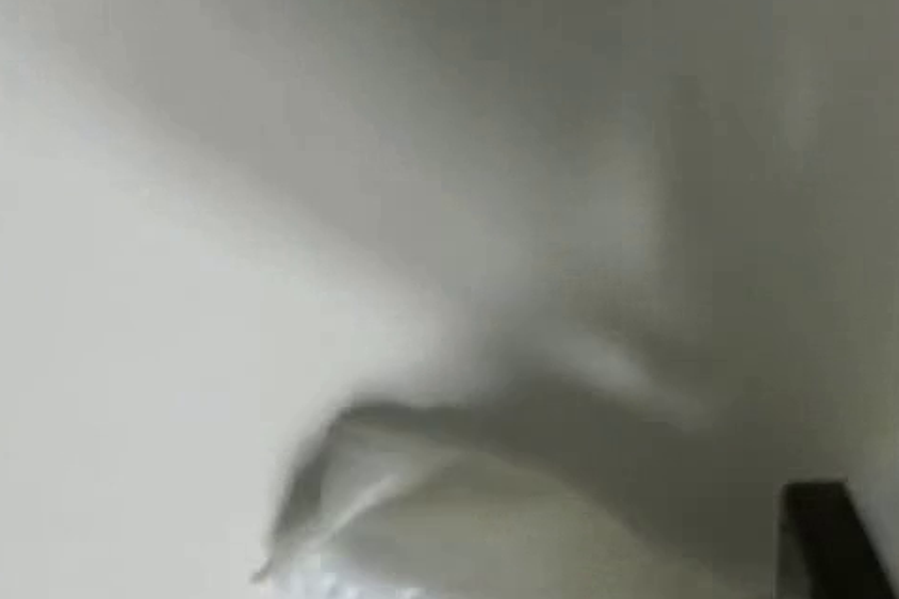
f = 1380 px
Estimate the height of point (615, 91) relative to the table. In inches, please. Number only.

0.0

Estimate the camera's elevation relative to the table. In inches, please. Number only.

6.1

